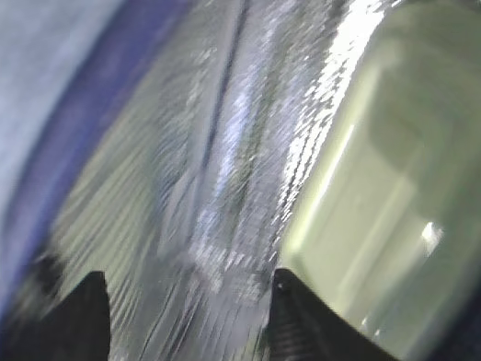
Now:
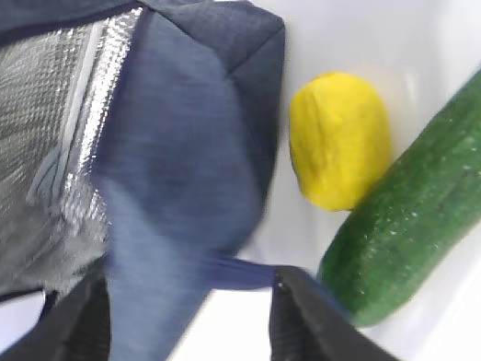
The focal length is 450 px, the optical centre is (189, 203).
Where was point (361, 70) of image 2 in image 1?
out of view
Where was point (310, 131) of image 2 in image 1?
out of view
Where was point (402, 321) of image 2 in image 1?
out of view
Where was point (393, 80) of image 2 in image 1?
out of view
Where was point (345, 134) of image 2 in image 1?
out of view
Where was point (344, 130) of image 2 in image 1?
out of view
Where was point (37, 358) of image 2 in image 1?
on the gripper
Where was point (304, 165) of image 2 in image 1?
out of view
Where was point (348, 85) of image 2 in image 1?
out of view
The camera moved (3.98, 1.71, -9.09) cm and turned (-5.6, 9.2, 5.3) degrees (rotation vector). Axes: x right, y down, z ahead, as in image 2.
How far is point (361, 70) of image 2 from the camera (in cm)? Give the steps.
Match in image 1: out of view, so can't triangulate
Depth by eye ~ 22.2 cm
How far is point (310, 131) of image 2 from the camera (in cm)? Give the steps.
Match in image 1: out of view, so can't triangulate
Depth by eye ~ 19.7 cm
